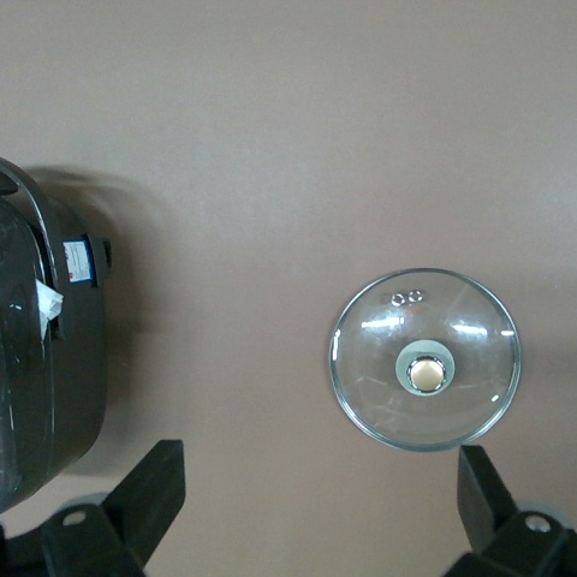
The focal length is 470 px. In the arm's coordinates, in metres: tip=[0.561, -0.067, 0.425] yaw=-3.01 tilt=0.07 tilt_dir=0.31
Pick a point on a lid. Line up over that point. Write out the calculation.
Lid: at (426, 357)
Spot straight below the gripper: (366, 308)
Gap right in the image ≈ 0.071 m
Gap up in the image ≈ -0.054 m
Image right, in the arm's axes = (cos(yaw), sin(yaw)) = (cos(-3.01), sin(-3.01)) = (-0.991, -0.131)
Image up, in the arm's axes = (-sin(yaw), cos(yaw)) = (0.131, -0.991)
Move = gap right · image right + gap up · image up = 0.071 · (-0.991, -0.131) + (-0.054) · (0.131, -0.991) = (-0.077, 0.044) m
New position = tip + move = (0.561, -0.067) + (-0.077, 0.044) = (0.484, -0.023) m
Length of the move = √((-0.077)² + 0.044²) = 0.089 m
Lined up before moving (within 0.02 m)? 0.089 ≥ 0.02, so no
